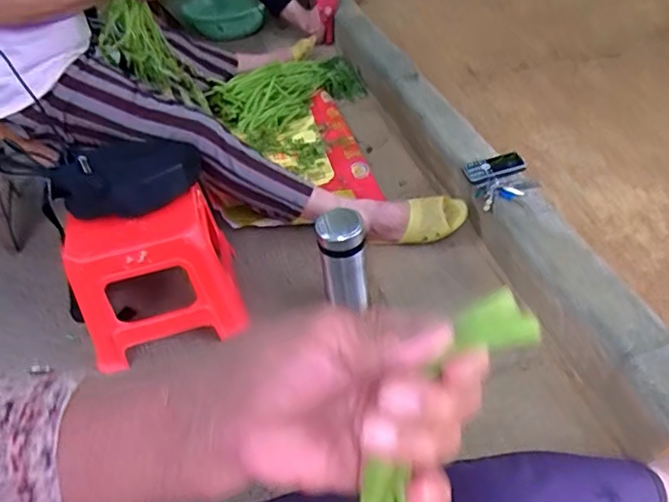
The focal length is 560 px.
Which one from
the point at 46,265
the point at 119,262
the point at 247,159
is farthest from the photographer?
the point at 46,265

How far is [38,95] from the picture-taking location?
3.646 ft

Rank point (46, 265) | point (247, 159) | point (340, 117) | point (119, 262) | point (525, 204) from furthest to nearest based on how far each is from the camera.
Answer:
1. point (340, 117)
2. point (46, 265)
3. point (247, 159)
4. point (525, 204)
5. point (119, 262)

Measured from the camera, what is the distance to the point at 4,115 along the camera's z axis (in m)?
1.144

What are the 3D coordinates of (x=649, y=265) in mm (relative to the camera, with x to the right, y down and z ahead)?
(564, 26, 979)

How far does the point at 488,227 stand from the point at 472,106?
498mm

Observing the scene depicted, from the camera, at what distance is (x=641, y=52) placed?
1.507 m

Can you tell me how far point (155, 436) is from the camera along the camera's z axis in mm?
253

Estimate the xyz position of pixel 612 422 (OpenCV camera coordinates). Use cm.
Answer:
(42.3, 26.1, 83.3)

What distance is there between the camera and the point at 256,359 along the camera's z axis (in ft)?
0.789

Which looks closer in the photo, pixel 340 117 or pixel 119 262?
pixel 119 262

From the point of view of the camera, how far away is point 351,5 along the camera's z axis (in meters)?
1.607

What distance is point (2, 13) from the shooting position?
3.622 feet

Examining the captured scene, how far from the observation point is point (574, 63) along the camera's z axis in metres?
1.458

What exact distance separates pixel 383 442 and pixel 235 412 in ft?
0.214

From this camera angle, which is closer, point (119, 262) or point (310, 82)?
point (119, 262)

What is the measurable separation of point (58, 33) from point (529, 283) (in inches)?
39.77

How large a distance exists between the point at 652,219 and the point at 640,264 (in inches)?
5.42

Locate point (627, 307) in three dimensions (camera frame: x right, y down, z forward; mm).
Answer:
(444, 86, 829)

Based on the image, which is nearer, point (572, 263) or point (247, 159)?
point (572, 263)

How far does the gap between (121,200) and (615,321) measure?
854 millimetres

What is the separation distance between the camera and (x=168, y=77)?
140.5cm

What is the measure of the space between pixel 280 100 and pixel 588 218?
3.017 feet
